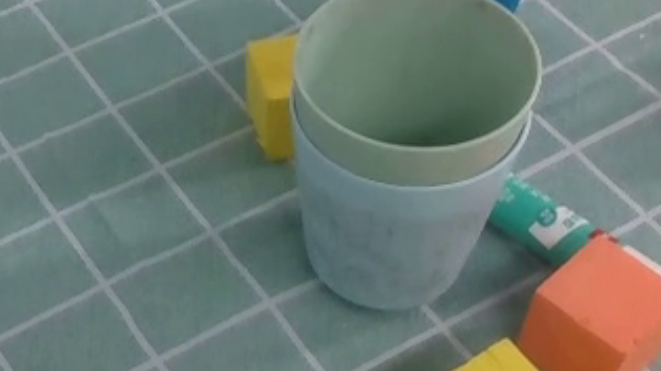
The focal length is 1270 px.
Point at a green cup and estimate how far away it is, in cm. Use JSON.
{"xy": [418, 74], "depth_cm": 45.1}
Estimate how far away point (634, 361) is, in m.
0.43
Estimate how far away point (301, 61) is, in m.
0.41
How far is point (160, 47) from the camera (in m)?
0.57
